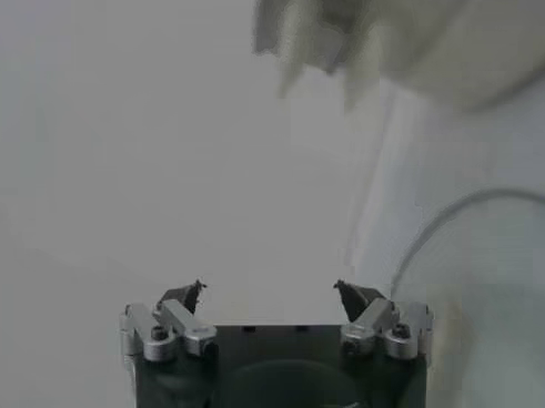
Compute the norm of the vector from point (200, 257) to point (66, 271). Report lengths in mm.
~213 millimetres
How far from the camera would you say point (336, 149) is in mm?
~609 millimetres
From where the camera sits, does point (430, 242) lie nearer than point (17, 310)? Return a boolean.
true
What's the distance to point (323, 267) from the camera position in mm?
~628 millimetres
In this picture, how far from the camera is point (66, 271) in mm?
~559 millimetres
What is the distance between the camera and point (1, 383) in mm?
~547 millimetres
